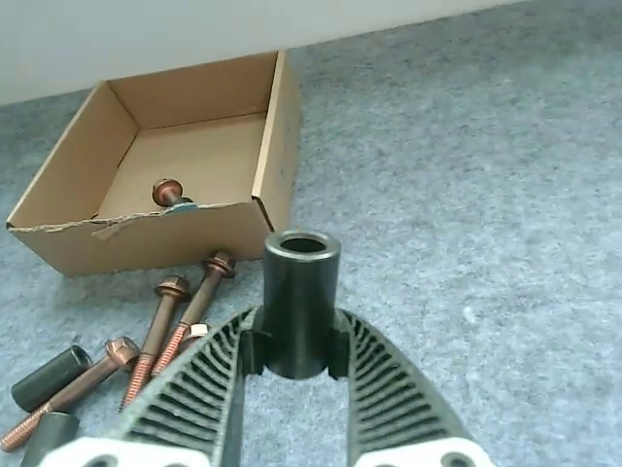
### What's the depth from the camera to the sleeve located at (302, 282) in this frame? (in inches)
3.8 in

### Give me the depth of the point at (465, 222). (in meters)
0.247 m

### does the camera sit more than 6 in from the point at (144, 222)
yes

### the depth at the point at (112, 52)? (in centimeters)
43.3 cm

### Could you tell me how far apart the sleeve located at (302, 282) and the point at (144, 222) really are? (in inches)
6.5 in

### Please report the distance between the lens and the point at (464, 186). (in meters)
0.265 m

